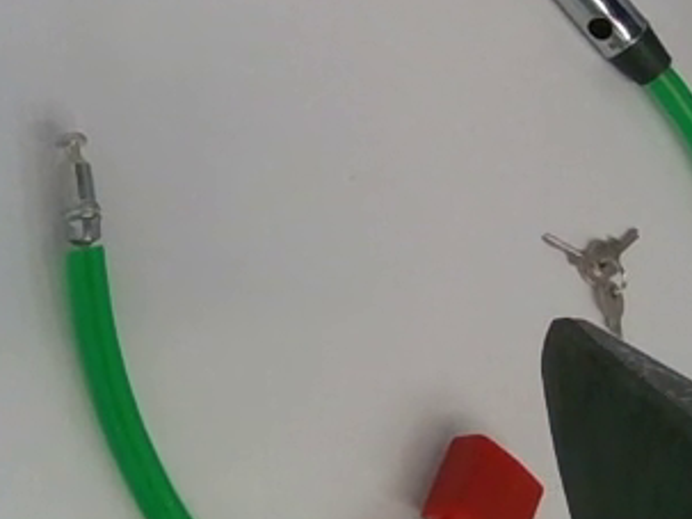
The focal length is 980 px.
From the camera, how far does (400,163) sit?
0.35 meters

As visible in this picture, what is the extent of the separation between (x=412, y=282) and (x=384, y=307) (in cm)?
1.5

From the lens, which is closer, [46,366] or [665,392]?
[665,392]

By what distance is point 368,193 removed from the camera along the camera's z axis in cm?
34.3

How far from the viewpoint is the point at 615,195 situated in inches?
15.95

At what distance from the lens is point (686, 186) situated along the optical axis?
428 millimetres

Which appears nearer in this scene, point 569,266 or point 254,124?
point 254,124

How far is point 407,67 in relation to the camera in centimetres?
36.5

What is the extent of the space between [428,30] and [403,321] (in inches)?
4.50

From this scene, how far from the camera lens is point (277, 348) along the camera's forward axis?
31.2cm

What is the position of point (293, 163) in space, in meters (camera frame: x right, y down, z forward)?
(-0.019, -0.032, 0.330)

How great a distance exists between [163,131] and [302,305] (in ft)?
0.23

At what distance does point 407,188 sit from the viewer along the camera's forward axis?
1.155 feet

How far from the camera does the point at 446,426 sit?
33.9 centimetres

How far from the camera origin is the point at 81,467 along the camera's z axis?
27.2 cm

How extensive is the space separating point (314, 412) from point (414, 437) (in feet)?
0.12

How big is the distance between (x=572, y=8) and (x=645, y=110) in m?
0.06

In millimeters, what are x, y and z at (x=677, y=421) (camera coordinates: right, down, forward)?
(35, 17, 107)

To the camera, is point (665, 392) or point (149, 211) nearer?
point (665, 392)

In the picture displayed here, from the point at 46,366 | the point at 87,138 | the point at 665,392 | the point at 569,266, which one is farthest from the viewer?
the point at 569,266

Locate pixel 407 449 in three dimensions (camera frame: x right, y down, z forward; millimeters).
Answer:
(19, 62, 328)

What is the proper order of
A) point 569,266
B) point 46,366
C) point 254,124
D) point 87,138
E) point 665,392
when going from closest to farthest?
point 665,392 → point 46,366 → point 87,138 → point 254,124 → point 569,266
